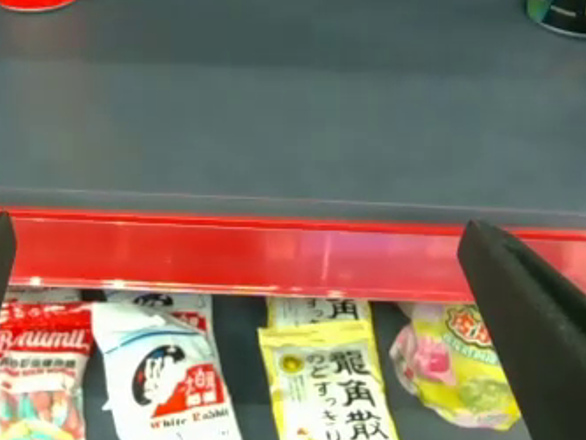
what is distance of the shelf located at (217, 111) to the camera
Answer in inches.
12.2 in
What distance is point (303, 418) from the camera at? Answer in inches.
22.0 in
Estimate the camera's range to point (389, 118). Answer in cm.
32.3 cm
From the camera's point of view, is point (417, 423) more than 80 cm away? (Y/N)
N
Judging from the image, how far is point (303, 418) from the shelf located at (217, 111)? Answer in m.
0.355 m
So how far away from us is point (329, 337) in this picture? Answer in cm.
62.5 cm
